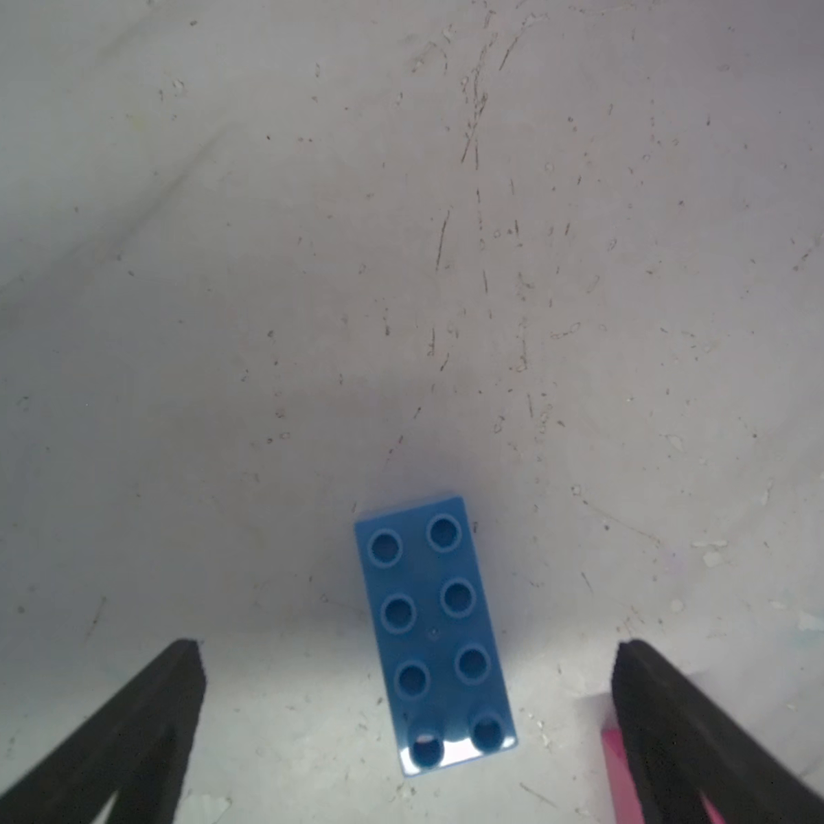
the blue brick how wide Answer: 31 mm
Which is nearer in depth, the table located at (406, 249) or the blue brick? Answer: the blue brick
